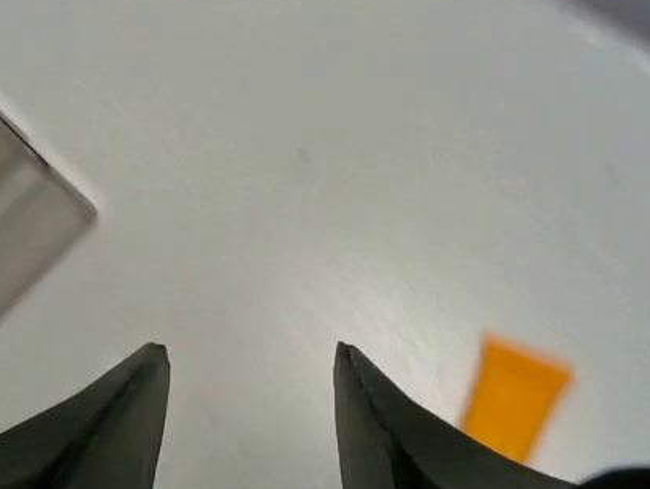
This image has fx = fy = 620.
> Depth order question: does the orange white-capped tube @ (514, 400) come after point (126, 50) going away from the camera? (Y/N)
N
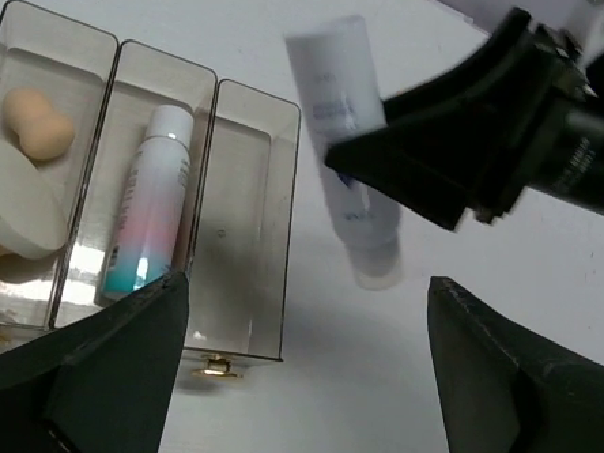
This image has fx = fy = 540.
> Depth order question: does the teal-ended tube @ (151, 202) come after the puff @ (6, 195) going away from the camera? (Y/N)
Y
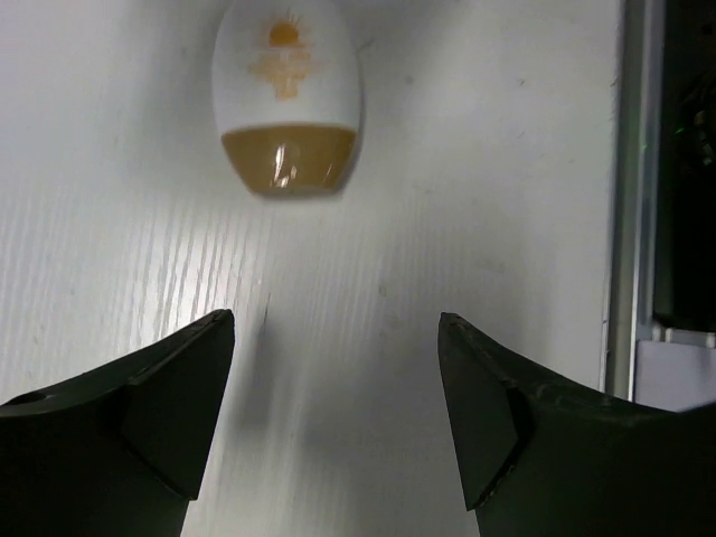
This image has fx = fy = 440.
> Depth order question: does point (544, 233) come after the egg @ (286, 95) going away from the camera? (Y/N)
Y
